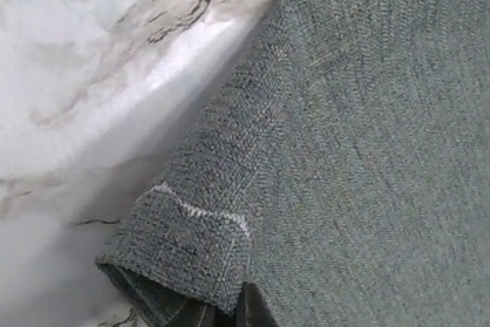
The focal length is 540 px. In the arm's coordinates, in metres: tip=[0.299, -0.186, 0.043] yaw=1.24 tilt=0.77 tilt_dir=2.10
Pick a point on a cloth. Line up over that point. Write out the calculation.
Cloth: pixel (417, 158)
Where the gripper would land: (190, 265)
Gap right in the image ≈ 0.096 m
Gap up in the image ≈ 0.023 m
Image right, in the arm's axes = (cos(yaw), sin(yaw)) = (cos(1.24), sin(1.24)) = (0.325, 0.946)
Image up, in the arm's axes = (-sin(yaw), cos(yaw)) = (-0.946, 0.325)
Move = gap right · image right + gap up · image up = 0.096 · (0.325, 0.946) + 0.023 · (-0.946, 0.325) = (0.009, 0.098) m
Target = tip + move = (0.299, -0.186) + (0.009, 0.098) = (0.308, -0.088) m
Distance to move = √(0.009² + 0.098²) = 0.098 m
Lined up already (within 0.02 m)? 0.098 ≥ 0.02, so no
